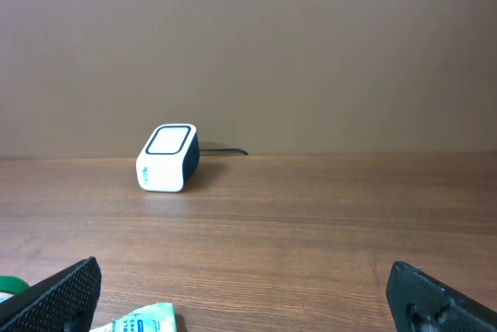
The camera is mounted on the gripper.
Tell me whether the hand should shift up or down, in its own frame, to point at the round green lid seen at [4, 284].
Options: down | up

down

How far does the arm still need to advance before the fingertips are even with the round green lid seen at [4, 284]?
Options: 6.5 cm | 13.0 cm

13.0 cm

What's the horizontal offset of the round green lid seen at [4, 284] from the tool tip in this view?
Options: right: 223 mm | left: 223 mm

left: 223 mm

